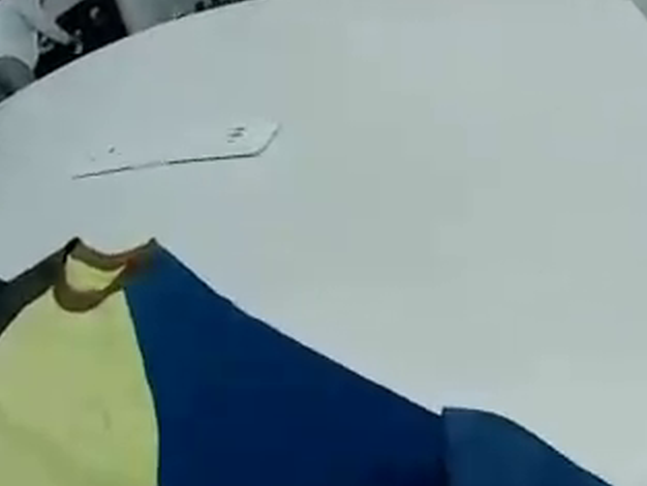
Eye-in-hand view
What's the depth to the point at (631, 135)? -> Roughly 0.321 m
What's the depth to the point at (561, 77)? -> Roughly 0.406 m
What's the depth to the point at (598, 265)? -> Roughly 0.237 m
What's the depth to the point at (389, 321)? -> Roughly 0.246 m
